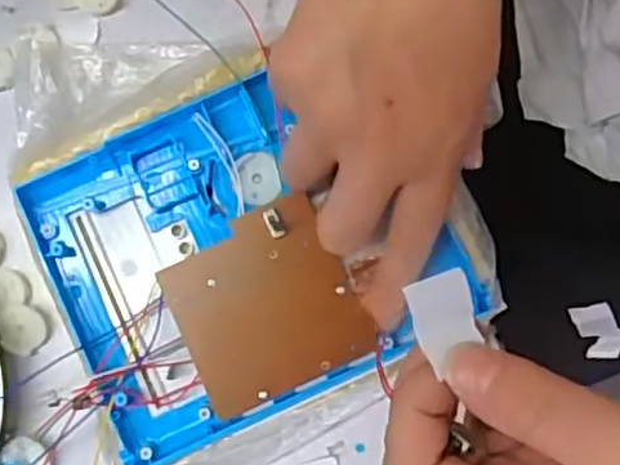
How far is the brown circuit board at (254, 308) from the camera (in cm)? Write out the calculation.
Edge pixels: (183, 343), (344, 268)
Actual size ≈ 7.5 cm
Size in pixels = √((344 − 183)² + (343 − 268)²) = 178 px
Focal length ≈ 760 px
Distance from the camera = focal length × actual size / size in pixels = 760 × 7.5 / 178 = 32.0 cm
